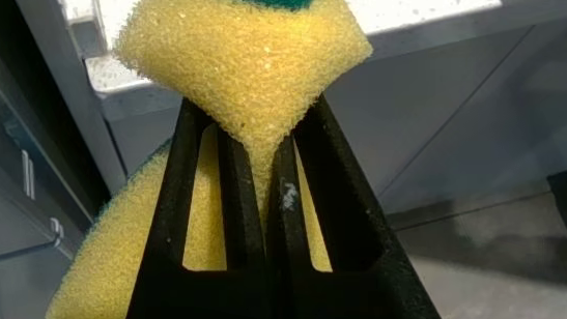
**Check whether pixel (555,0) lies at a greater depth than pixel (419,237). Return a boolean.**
false

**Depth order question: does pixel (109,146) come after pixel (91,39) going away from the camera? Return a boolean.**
true

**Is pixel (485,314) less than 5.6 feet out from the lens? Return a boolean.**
true

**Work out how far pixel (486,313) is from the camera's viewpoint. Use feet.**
about 4.0 feet

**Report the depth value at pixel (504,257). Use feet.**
about 4.1 feet

